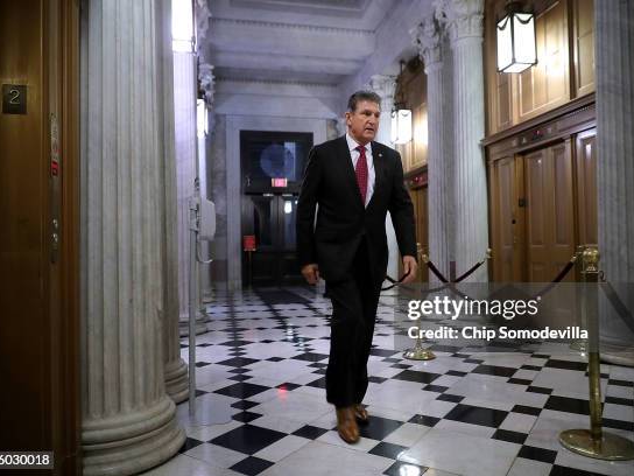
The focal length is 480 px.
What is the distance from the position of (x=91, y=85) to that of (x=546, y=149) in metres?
5.43

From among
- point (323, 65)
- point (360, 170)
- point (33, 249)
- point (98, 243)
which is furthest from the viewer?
point (323, 65)

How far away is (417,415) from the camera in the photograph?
3.00m

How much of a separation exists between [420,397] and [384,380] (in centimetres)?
50

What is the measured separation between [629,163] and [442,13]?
4.68 m

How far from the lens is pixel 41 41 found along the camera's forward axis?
1.88 metres

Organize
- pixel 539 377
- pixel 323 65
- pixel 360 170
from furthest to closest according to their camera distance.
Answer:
pixel 323 65, pixel 539 377, pixel 360 170

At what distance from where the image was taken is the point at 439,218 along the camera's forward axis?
7.98 metres

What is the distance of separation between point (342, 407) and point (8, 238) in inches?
70.2

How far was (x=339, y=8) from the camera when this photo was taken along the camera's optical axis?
10959 mm

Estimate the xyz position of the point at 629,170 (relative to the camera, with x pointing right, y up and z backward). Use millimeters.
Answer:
(2803, 600, -4254)

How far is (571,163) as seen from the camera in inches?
219

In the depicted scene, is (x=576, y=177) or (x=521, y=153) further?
(x=521, y=153)

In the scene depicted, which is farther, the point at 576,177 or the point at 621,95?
the point at 576,177

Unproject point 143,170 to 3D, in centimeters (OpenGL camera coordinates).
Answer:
(-87, 34, -245)

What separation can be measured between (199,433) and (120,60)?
2.07 metres

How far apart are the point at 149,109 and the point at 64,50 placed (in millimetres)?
470

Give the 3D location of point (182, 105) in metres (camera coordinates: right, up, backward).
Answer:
(-1.73, 1.70, -6.26)

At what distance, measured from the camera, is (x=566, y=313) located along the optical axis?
570 centimetres

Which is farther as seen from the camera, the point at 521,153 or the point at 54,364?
the point at 521,153

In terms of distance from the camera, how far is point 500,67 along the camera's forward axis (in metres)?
5.77

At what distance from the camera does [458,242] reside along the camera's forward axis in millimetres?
7227

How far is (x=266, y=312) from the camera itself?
8582 mm
